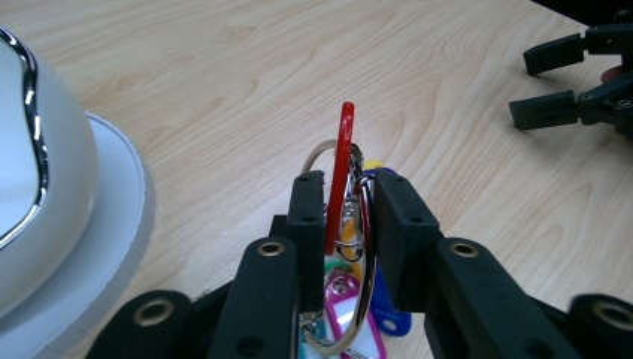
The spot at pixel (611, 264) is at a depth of 7.6 in.
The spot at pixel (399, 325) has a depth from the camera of 5.9 in.
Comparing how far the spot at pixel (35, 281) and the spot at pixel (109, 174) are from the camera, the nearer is the spot at pixel (35, 281).
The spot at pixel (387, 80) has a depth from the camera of 10.7 in.
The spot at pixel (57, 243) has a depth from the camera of 4.6 in.
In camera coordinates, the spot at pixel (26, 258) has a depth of 4.2 in.
